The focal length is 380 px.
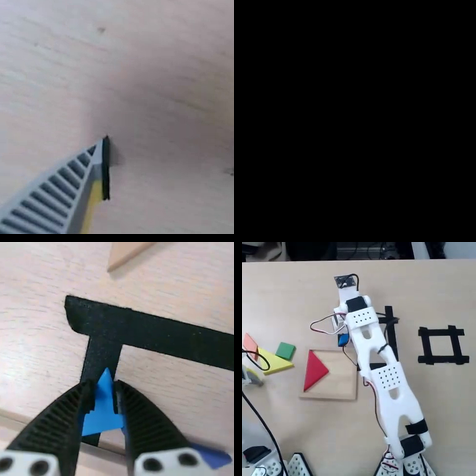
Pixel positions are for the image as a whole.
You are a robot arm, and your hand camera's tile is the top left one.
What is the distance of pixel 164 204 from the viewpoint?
4.97 inches

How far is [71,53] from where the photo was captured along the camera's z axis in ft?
0.318

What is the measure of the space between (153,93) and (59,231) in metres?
0.042

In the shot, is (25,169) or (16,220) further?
(25,169)

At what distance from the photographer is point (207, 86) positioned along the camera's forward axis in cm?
10.2

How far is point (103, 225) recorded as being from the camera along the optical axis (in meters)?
0.132

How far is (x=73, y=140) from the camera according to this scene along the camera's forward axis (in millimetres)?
112

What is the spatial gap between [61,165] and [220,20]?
0.182ft

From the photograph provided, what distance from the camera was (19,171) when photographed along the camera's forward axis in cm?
11.9

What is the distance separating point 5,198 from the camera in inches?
4.93

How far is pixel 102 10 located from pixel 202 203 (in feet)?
0.235

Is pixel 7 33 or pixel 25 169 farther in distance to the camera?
pixel 25 169

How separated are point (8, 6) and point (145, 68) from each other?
3.7cm

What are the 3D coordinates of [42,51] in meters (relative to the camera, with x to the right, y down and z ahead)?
(-0.019, -0.017, 0.097)

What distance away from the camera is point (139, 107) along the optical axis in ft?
0.347

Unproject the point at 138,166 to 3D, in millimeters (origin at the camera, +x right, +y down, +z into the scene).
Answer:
(6, 15, 117)

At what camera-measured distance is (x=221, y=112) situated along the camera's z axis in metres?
0.106

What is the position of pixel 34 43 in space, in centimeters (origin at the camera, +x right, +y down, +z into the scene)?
(-2.1, -1.9, 9.5)

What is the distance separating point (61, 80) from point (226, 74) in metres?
0.044

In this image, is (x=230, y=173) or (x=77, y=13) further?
(x=230, y=173)
